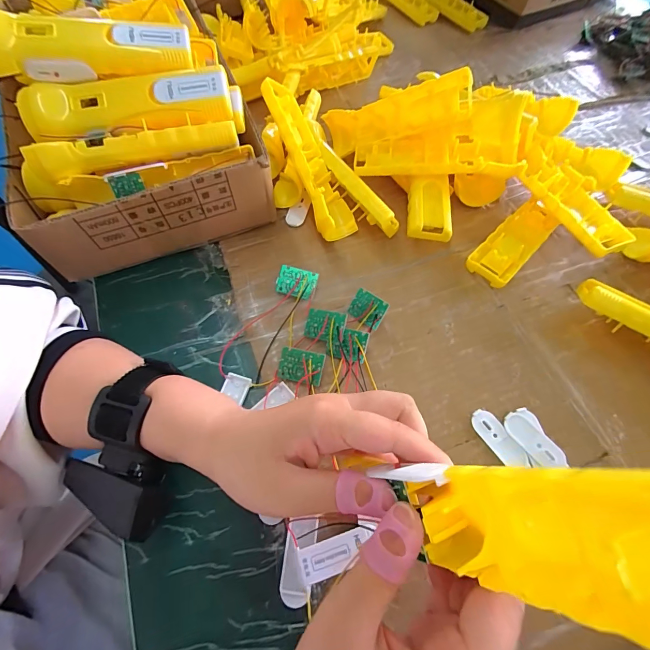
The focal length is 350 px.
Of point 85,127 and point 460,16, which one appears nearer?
point 85,127

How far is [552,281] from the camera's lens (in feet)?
1.140

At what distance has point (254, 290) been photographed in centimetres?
33.3

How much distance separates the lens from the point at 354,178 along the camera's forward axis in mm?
351

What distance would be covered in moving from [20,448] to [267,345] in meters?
0.181

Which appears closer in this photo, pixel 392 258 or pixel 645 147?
pixel 392 258

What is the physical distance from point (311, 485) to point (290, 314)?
0.176m

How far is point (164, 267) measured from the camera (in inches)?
13.73

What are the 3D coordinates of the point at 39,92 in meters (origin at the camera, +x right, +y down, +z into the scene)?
(-0.228, -0.186, 0.282)

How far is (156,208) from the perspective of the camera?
0.296 metres

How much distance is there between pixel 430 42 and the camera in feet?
2.001

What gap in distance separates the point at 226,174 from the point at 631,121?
547mm

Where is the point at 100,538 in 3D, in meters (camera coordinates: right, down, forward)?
(-0.217, 0.207, 0.342)

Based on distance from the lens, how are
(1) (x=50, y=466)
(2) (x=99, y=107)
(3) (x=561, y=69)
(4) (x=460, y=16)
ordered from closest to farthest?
(1) (x=50, y=466) → (2) (x=99, y=107) → (3) (x=561, y=69) → (4) (x=460, y=16)

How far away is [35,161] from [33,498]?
0.254m

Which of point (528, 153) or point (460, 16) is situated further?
point (460, 16)

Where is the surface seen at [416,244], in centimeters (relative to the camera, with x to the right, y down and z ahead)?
(9.3, -8.2, 36.2)

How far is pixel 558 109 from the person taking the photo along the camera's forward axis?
372 millimetres

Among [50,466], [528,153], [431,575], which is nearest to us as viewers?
[431,575]

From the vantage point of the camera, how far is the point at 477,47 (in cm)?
59.4

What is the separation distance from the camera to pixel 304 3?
48.3cm

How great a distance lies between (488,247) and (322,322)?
0.182 metres

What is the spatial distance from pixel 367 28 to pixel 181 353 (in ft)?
1.851
